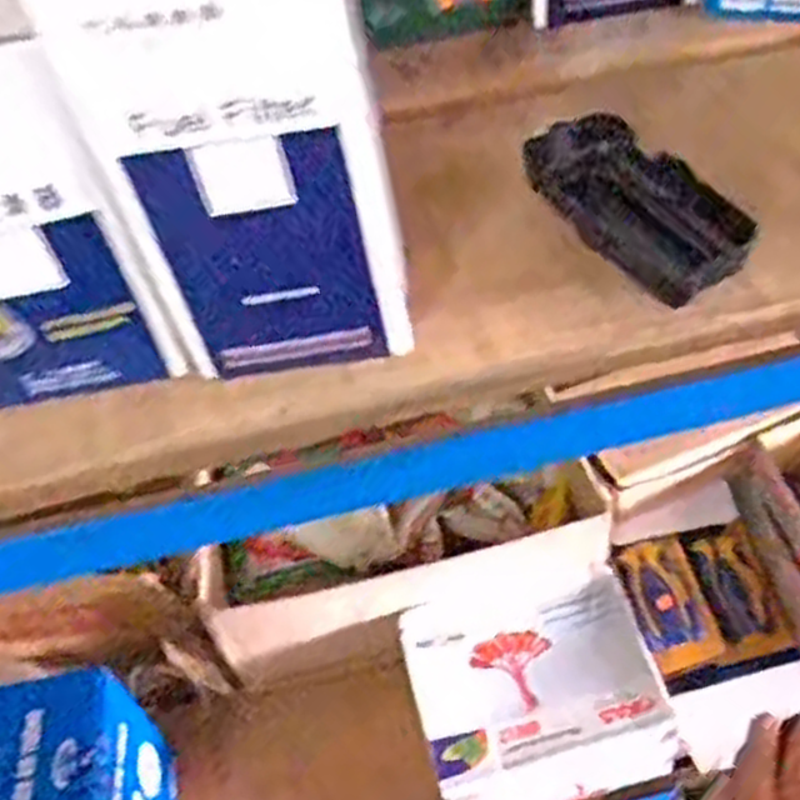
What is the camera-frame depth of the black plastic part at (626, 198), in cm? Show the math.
Edges: (547, 127), (728, 278)
Actual size across the line of sight ≈ 10.1 cm
Size in pixels = √((728 − 547)² + (278 − 127)²) = 236 px
Focal length ≈ 950 px
Depth = focal length × actual size ÷ size in pixels = 950 × 10.1 ÷ 236 = 40.7 cm
